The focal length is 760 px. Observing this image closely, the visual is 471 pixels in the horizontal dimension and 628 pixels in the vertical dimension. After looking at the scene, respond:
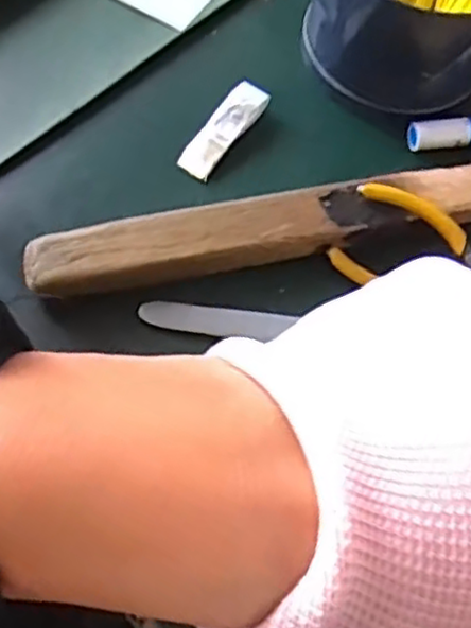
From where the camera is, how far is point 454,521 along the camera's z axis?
0.500ft

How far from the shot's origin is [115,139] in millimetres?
388

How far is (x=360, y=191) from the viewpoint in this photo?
0.354 metres

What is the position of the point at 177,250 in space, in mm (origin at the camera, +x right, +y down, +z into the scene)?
(-26, -28, 341)

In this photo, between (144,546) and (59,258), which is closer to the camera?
(144,546)

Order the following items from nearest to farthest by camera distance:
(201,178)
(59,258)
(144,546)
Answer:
(144,546) < (59,258) < (201,178)

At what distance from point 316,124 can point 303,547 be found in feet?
0.981

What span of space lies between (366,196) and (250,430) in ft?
0.734

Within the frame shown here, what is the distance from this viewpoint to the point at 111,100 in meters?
0.400

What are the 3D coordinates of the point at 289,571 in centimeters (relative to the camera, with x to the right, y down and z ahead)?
(1.0, 4.7, 14.6)

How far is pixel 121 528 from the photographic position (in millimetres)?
136

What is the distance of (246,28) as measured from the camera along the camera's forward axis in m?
0.426

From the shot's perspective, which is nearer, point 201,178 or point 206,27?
point 201,178

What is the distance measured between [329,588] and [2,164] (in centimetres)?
29.4

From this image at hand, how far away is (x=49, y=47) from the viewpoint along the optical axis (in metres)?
0.413

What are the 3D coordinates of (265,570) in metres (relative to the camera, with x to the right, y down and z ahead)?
(0.005, 0.047, 0.145)

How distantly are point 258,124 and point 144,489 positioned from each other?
0.294 m

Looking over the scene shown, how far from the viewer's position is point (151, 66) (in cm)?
40.9

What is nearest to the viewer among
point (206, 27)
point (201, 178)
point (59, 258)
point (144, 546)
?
point (144, 546)

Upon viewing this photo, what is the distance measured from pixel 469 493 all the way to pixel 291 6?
0.351 m

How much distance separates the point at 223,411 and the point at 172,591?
3.5cm

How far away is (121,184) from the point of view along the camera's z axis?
37.9cm

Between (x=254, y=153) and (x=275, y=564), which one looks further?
(x=254, y=153)
